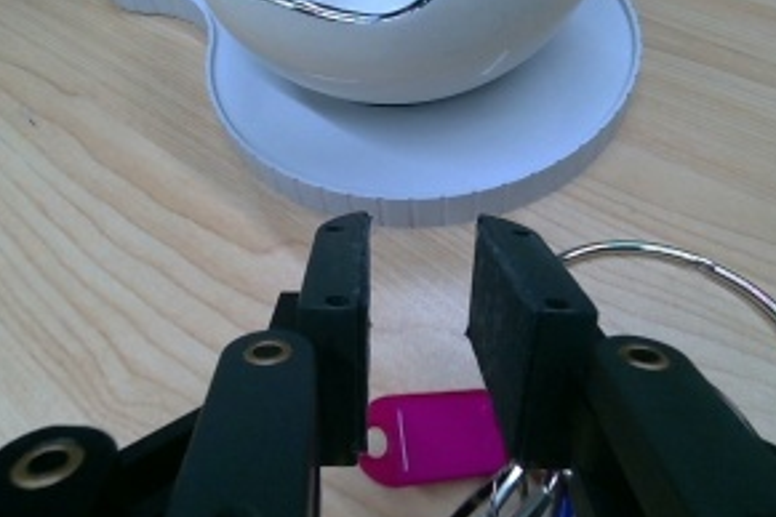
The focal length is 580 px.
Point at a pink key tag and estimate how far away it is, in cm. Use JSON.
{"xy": [433, 430], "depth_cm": 14.3}
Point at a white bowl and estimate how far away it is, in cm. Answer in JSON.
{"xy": [382, 35], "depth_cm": 15.0}
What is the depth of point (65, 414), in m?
0.173
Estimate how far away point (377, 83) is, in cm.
16.9
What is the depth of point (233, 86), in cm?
22.4
